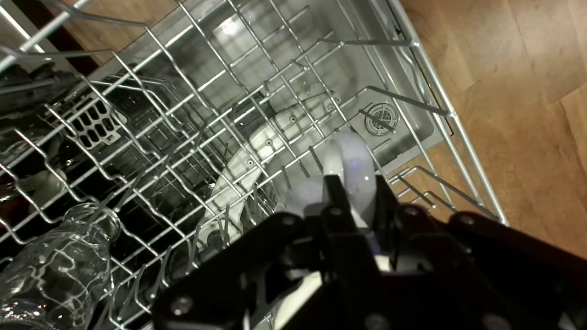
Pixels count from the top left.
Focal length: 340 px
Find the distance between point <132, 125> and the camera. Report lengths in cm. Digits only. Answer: 56.0
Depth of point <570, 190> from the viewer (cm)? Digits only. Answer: 120.4
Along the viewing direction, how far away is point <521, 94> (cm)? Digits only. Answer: 104.9
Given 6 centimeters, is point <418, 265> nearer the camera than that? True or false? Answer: false
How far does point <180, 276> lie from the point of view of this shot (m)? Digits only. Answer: 0.408
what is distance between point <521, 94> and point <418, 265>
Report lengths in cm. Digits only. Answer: 118.2
